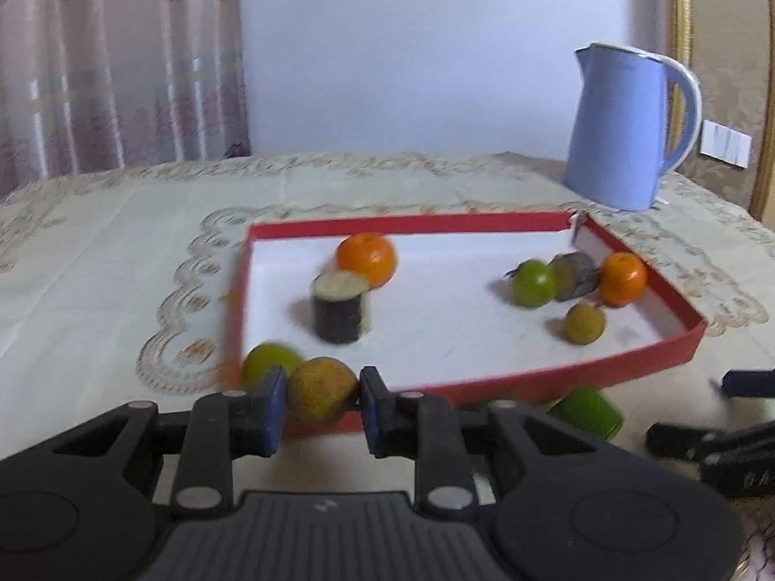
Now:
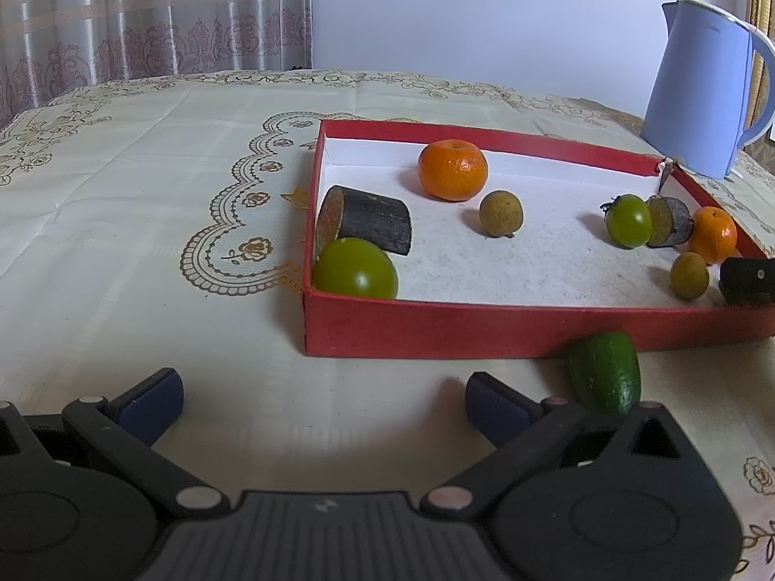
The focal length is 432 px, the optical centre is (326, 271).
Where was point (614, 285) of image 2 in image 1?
[518, 345]
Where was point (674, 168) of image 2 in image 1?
[585, 219]
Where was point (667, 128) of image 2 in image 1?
[588, 171]
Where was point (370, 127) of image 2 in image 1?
[292, 227]
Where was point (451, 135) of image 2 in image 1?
[366, 227]
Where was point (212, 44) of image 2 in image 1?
[154, 129]
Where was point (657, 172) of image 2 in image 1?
[569, 225]
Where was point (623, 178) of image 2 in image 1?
[535, 237]
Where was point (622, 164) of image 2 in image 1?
[533, 224]
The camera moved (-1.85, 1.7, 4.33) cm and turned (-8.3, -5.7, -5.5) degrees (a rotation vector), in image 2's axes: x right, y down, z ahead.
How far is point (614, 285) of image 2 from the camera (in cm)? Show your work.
Match in image 1: (518, 345)
Lens distortion: too large to triangulate
Depth by eye ≈ 20.9 cm
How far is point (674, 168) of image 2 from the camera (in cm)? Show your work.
Match in image 1: (585, 219)
Lens distortion: too large to triangulate
Depth by eye ≈ 28.6 cm
